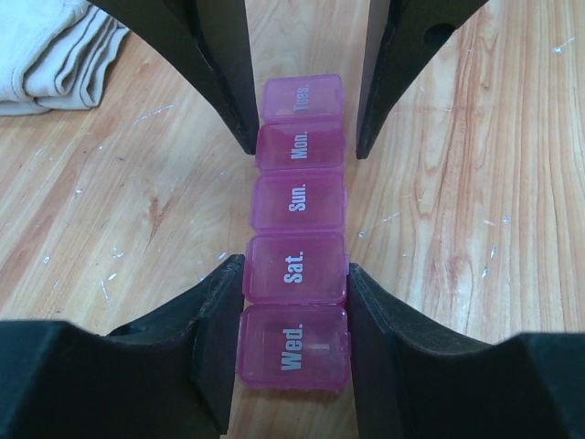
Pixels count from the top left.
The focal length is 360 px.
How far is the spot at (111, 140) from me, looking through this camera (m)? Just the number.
0.21

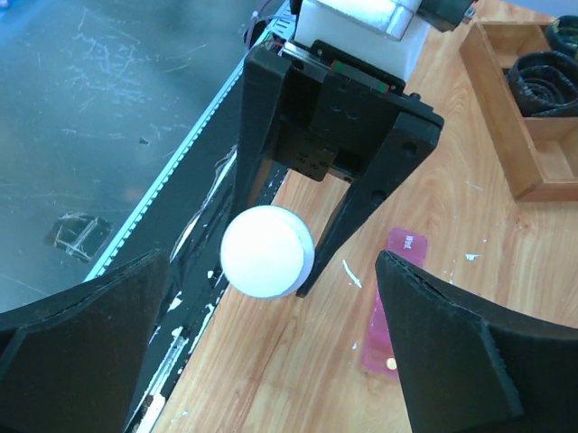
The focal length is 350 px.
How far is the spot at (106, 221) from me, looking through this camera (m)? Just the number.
0.37

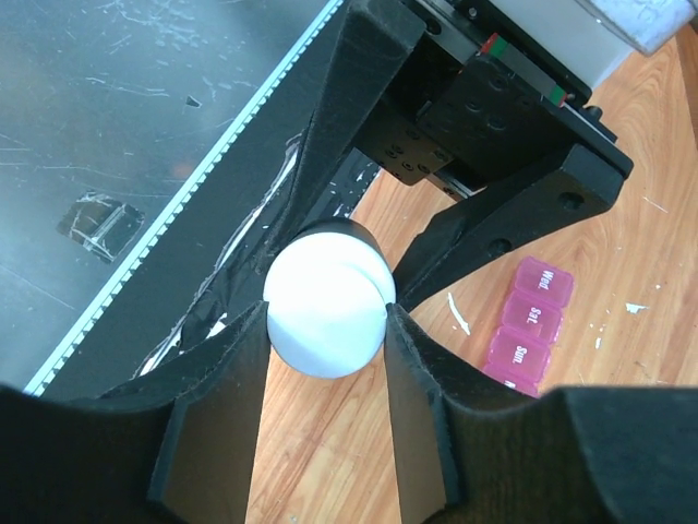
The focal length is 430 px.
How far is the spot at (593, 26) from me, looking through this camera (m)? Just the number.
0.11

